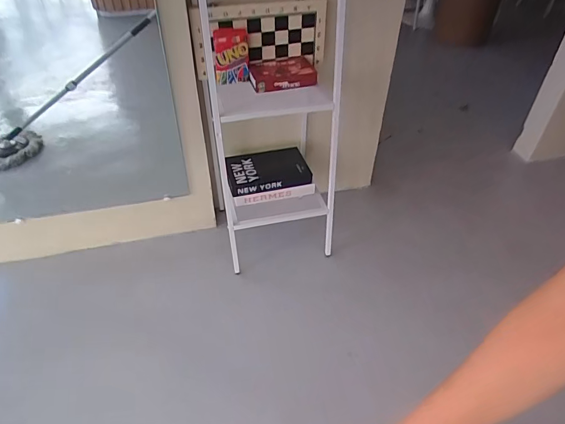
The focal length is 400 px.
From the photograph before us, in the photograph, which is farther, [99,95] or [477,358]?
[99,95]

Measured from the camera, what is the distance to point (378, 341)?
1.49 meters

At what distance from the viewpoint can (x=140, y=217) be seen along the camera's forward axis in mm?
1348

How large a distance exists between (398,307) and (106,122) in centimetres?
147.3

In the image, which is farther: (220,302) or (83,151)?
(83,151)

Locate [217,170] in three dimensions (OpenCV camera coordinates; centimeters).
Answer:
(-23.7, -15.0, 146.4)

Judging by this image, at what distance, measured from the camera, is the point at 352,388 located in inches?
57.59

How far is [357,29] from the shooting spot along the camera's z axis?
1.24 m

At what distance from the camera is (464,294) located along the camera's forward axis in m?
1.47

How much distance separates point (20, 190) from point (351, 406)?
5.188ft

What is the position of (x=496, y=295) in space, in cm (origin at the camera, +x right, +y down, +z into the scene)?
(77.9, 30.2, 146.6)

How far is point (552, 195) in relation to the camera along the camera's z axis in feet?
5.15

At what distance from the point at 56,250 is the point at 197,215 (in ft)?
1.52

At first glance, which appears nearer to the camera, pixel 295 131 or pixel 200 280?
pixel 200 280

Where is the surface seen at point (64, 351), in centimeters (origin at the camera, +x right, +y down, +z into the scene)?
(-61.4, 39.4, 113.8)

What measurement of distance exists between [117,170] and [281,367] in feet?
3.60

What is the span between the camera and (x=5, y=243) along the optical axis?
1.24m

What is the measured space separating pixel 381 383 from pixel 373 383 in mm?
28

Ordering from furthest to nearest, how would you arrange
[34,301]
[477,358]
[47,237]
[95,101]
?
1. [95,101]
2. [47,237]
3. [34,301]
4. [477,358]

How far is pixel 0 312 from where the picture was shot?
3.528 feet

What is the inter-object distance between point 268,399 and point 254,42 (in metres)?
1.17

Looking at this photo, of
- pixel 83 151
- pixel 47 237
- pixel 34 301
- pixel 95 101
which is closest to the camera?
pixel 34 301

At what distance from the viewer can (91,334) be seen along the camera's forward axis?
1.18 metres
